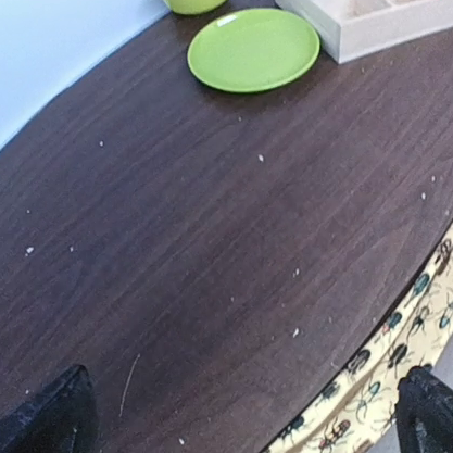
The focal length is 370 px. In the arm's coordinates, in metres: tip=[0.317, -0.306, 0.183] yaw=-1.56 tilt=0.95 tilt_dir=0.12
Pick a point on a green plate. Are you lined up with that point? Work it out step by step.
Green plate: pixel (253, 50)
Spot straight below the gripper: (281, 393)
Error right in the image ≈ -0.015 m
Error up in the image ≈ 0.353 m
Image right, in the arm's axes = (cos(yaw), sin(yaw)) = (cos(-1.56), sin(-1.56)) = (0.011, -1.000)
Image up, in the arm's axes = (-sin(yaw), cos(yaw)) = (1.000, 0.011)
Move = error right × image right + error up × image up = -0.015 × (0.011, -1.000) + 0.353 × (1.000, 0.011) = (0.353, 0.019) m
Goal = tip + move = (0.317, -0.306) + (0.353, 0.019) = (0.670, -0.287) m
Distance to move = √(0.353² + 0.019²) = 0.354 m
Lined up (within 0.02 m)? 0.354 ≥ 0.02, so no
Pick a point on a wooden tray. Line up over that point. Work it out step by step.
Wooden tray: pixel (360, 19)
Spot straight below the gripper: (281, 393)
Error right in the image ≈ 0.104 m
Error up in the image ≈ 0.335 m
Image right, in the arm's axes = (cos(yaw), sin(yaw)) = (cos(-1.56), sin(-1.56)) = (0.011, -1.000)
Image up, in the arm's axes = (-sin(yaw), cos(yaw)) = (1.000, 0.011)
Move = error right × image right + error up × image up = 0.104 × (0.011, -1.000) + 0.335 × (1.000, 0.011) = (0.336, -0.100) m
Goal = tip + move = (0.317, -0.306) + (0.336, -0.100) = (0.653, -0.406) m
Distance to move = √(0.336² + (-0.100)²) = 0.351 m
Lined up already (within 0.02 m)? 0.351 ≥ 0.02, so no
